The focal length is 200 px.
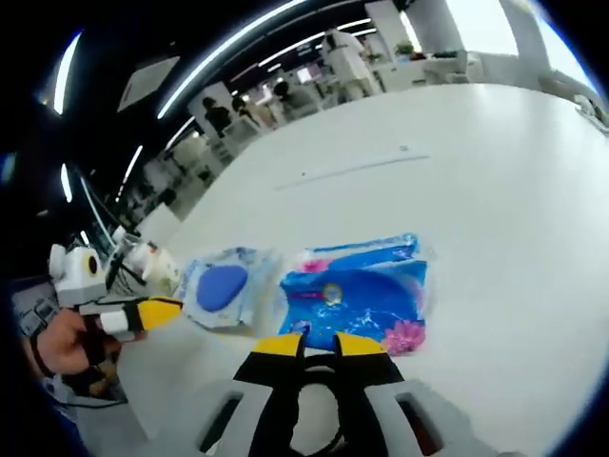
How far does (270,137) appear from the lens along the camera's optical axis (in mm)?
833

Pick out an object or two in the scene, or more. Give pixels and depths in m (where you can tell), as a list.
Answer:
- cable (92, 206)
- pale packet (221, 286): 0.253 m
- blue packet (357, 295): 0.163 m
- ruler (352, 167): 0.326 m

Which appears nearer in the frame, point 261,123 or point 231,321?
point 231,321

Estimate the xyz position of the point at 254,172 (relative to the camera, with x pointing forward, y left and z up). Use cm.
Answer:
(55.2, 17.4, 18.9)

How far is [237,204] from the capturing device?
1.458ft

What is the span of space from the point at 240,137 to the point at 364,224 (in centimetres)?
258.5

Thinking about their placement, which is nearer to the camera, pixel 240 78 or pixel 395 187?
pixel 395 187

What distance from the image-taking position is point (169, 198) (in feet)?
11.79

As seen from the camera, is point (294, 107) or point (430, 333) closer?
point (430, 333)

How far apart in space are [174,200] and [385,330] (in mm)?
4824

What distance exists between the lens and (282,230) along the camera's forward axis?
292mm

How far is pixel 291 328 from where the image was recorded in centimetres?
17.1

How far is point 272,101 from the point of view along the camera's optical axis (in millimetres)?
2520

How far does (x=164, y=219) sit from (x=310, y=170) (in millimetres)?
1773

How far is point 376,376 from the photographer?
60 millimetres

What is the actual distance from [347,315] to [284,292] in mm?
83

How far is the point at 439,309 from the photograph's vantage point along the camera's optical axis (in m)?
0.13

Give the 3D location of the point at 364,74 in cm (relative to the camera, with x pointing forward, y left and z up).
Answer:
(172.9, -59.4, 189.7)
